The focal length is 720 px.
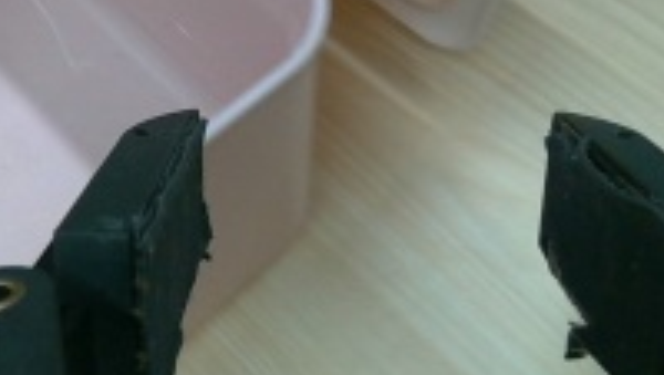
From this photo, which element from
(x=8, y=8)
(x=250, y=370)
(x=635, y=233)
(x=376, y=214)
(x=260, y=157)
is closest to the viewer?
(x=635, y=233)

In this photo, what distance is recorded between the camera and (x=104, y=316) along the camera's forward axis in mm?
73

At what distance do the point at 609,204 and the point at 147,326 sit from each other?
52 mm

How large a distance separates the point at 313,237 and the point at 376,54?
0.09 m

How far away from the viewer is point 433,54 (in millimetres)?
311

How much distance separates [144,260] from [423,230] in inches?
8.36

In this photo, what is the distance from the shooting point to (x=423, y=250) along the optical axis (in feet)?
0.90

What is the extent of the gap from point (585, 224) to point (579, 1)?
266mm

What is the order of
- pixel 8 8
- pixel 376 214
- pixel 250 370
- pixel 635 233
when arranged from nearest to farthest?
pixel 635 233 → pixel 250 370 → pixel 376 214 → pixel 8 8

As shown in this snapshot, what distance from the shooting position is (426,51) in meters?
0.31

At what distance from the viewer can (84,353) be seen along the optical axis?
0.07m

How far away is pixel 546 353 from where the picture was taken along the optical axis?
0.26 m

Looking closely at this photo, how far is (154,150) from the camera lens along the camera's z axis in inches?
3.42

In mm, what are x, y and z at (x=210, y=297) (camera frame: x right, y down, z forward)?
(-40, 35, 239)

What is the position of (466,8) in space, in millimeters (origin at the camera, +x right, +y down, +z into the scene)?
(53, -71, 281)

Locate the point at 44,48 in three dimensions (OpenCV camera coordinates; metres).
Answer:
(-0.124, -0.060, 0.303)

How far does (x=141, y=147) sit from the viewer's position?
0.287 feet

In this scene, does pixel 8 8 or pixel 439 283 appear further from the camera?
pixel 8 8

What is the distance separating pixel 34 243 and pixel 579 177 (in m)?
0.23

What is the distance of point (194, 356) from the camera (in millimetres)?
256

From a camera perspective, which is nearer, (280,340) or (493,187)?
(280,340)

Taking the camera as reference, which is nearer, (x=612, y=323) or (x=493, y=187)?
(x=612, y=323)
